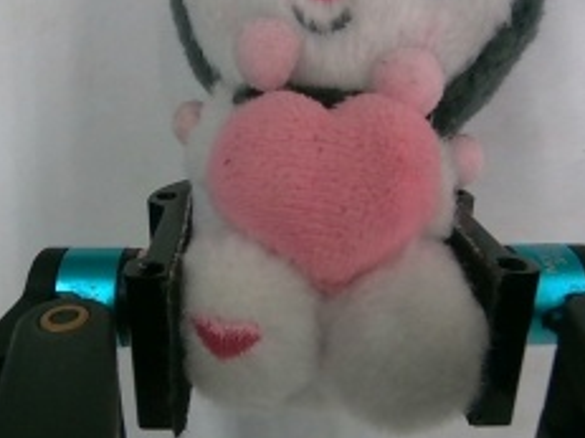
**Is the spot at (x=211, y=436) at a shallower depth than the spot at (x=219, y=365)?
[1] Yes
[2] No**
2

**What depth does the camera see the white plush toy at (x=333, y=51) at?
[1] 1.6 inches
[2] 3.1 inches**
2

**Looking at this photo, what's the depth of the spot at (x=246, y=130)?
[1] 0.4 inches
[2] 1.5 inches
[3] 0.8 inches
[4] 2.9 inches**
4

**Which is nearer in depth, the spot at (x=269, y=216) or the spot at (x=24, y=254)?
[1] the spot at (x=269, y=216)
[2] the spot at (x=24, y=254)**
1

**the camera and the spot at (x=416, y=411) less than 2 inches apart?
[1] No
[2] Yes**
1

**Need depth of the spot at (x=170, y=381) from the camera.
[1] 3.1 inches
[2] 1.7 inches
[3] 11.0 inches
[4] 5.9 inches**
1

